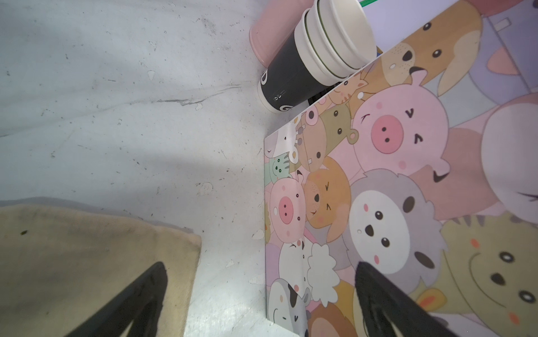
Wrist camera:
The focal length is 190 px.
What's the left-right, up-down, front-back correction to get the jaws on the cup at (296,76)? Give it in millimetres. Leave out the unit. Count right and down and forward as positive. (38, -75, 189)
